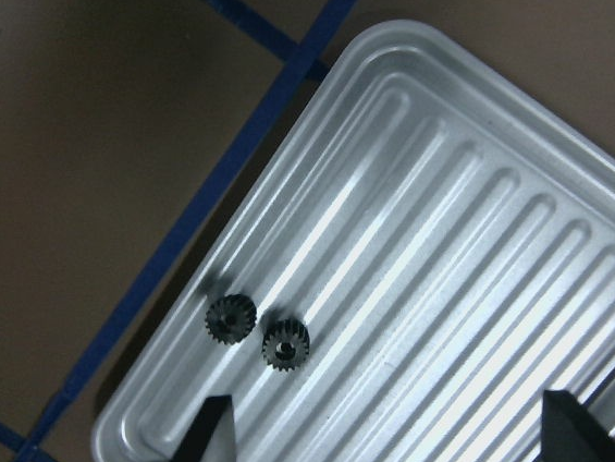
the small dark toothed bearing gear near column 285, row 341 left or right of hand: Left
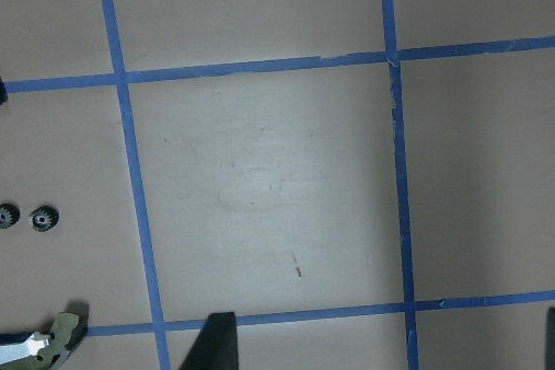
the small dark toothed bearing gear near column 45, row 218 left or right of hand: Left
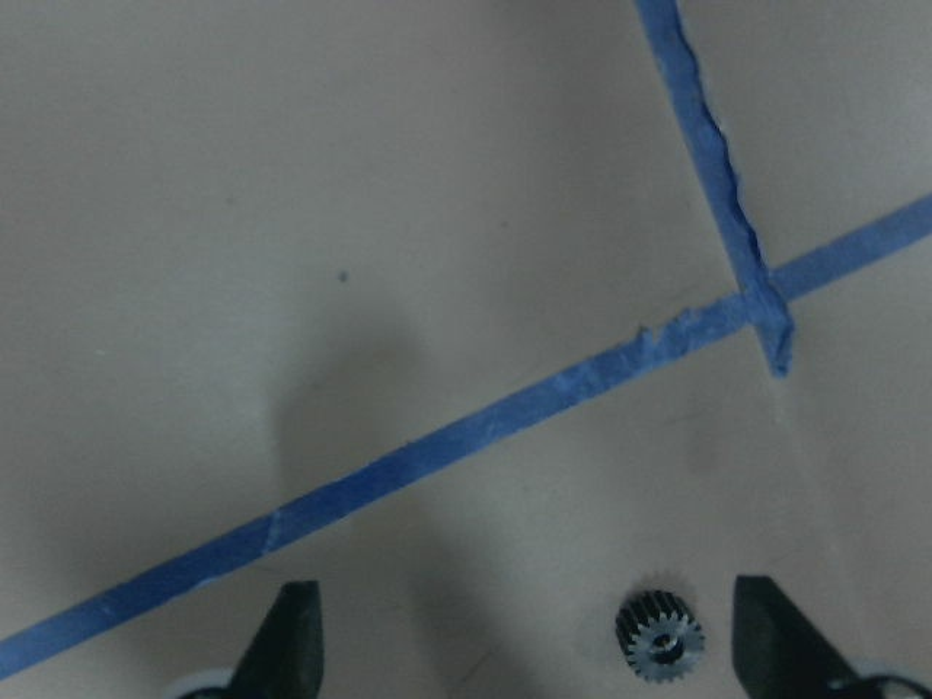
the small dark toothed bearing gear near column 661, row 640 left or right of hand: Right
